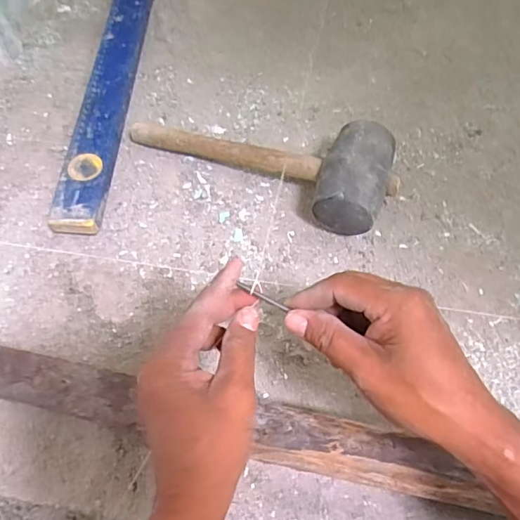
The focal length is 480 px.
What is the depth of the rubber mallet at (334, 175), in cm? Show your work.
Opposite edges: (130, 139), (393, 136)
Real size ≈ 29.0 cm
Apparent size = √((393 - 130)² + (139 - 136)²) = 263 px
Depth = focal length · real size / apparent size = 480 · 29.0 / 263 = 52.9 cm
